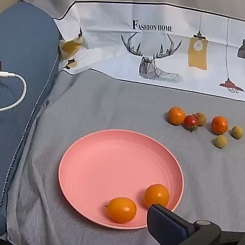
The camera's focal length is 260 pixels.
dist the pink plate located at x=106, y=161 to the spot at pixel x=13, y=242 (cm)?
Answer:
20.7 cm
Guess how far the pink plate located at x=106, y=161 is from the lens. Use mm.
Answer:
445 mm
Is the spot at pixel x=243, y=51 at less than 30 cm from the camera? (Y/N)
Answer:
N
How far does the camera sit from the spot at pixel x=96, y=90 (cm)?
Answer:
61.5 cm
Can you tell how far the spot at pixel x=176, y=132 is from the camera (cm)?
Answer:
54.7 cm
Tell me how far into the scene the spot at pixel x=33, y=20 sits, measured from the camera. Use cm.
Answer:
59.5 cm
